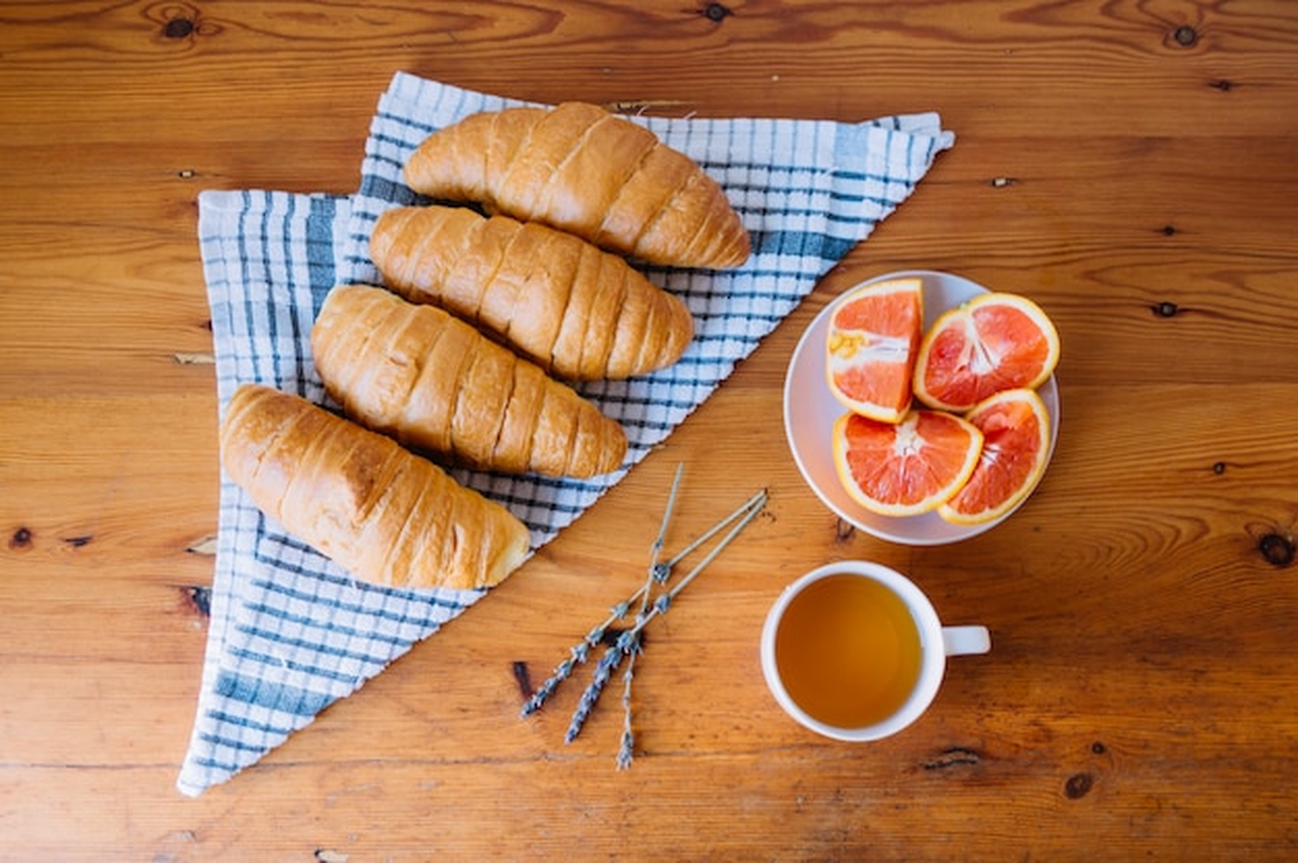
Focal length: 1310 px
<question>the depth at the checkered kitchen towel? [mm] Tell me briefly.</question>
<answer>Estimated at 702 millimeters.</answer>
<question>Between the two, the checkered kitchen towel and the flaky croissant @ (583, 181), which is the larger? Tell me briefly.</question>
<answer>The checkered kitchen towel is the bigger object.</answer>
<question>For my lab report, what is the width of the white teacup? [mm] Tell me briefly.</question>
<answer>It measures about 88 millimeters.</answer>
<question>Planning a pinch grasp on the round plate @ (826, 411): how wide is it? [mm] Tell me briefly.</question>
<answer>140 millimeters wide.</answer>
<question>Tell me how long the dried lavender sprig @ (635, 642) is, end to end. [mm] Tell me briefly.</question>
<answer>Somewhere around 159 millimeters.</answer>
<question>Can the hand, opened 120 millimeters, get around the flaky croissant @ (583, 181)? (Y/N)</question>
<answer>Y</answer>
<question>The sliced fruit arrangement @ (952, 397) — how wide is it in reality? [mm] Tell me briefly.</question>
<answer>Just about 123 millimeters.</answer>
